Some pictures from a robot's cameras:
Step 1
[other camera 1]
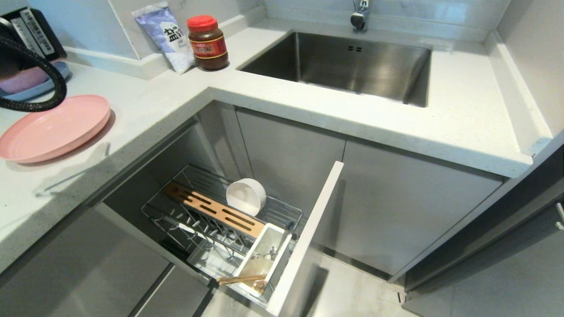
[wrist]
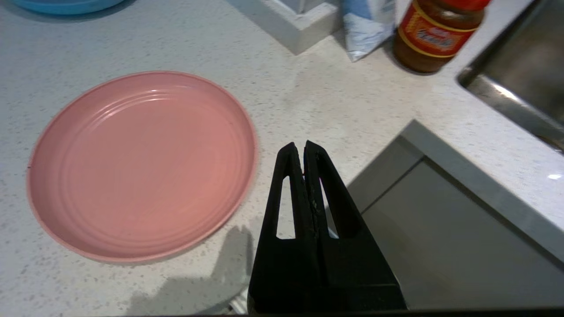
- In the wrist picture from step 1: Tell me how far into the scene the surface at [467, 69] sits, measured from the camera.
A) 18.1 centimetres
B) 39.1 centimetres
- B)
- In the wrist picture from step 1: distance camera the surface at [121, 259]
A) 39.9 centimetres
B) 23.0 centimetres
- B)
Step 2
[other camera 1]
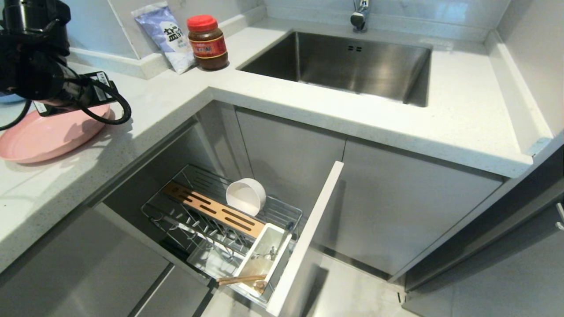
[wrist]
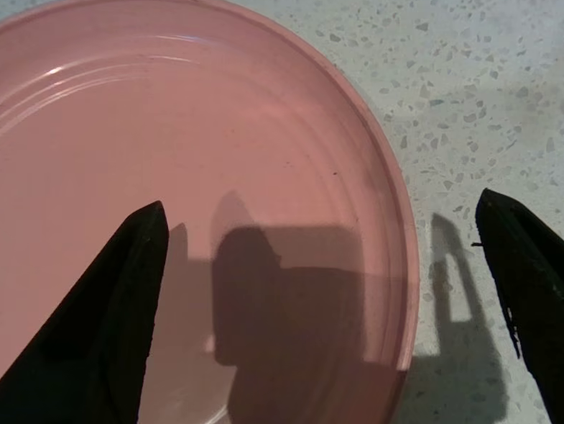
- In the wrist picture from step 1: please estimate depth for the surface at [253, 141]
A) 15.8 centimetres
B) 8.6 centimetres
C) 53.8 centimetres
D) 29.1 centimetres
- D)
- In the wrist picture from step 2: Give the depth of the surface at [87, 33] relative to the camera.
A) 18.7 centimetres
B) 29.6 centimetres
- A)
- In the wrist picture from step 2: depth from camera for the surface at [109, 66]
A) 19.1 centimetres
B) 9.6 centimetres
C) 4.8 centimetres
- A)
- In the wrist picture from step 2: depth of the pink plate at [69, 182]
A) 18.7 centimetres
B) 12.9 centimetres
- A)
